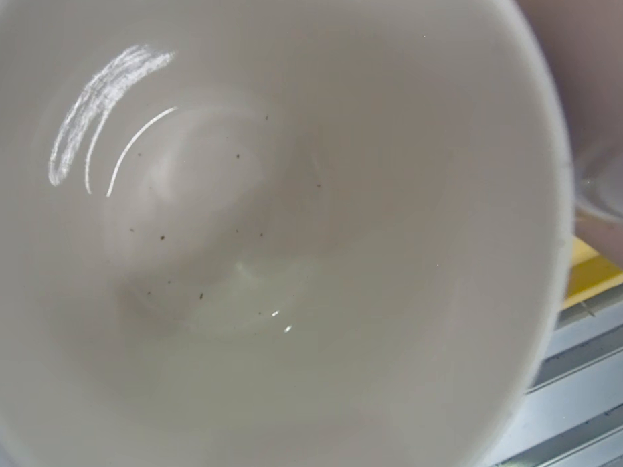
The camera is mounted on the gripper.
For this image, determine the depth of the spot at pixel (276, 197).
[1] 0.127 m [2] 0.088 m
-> 1
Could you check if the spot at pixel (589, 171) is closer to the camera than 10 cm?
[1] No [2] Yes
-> 2
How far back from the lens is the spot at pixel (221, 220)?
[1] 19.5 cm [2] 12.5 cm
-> 2
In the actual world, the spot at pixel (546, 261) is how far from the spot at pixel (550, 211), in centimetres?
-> 0.7 cm
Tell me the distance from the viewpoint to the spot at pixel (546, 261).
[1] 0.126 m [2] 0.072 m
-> 2
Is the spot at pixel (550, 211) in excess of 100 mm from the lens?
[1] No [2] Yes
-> 1
